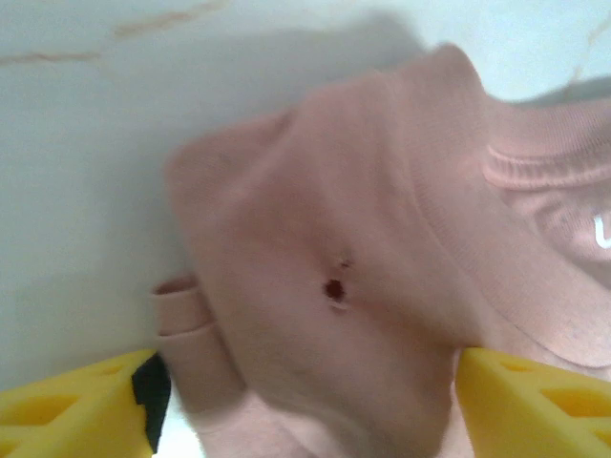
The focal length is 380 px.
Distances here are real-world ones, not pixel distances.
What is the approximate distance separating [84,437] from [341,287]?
0.062 meters

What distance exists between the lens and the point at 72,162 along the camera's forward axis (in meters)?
0.079

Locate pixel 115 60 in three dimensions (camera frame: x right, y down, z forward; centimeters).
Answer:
(-4.1, -3.6, 8.0)

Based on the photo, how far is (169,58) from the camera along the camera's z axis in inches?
3.28

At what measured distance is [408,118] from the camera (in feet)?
0.329

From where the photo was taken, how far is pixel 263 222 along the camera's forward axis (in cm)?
8.9

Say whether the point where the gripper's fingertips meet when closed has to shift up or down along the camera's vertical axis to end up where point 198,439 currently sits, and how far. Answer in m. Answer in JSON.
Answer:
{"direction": "down", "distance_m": 0.019}

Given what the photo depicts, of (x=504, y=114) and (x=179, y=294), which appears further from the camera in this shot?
(x=504, y=114)

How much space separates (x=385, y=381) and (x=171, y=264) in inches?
2.40

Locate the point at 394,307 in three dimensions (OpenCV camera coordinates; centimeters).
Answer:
(2.3, 2.1, 9.9)

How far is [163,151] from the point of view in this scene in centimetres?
8.5

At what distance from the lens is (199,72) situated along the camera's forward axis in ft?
0.282

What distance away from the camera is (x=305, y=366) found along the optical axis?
0.092m

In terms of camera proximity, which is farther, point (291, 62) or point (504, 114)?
point (504, 114)

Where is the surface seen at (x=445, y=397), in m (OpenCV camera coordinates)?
(0.037, 0.044, 0.098)

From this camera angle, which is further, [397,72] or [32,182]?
[397,72]

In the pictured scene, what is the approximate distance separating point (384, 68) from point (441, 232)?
48mm

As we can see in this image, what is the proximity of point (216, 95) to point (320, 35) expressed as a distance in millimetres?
31

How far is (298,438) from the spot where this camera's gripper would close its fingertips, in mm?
25

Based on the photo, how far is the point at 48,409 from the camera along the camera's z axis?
70mm

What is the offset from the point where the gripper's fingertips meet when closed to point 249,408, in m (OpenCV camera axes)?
(-0.016, 0.012, 0.003)

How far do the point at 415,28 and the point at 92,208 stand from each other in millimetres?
95

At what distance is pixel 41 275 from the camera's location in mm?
80

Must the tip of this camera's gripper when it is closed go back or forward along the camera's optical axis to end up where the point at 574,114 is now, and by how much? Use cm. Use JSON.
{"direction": "forward", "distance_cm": 3.0}

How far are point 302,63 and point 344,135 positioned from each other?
0.021 m
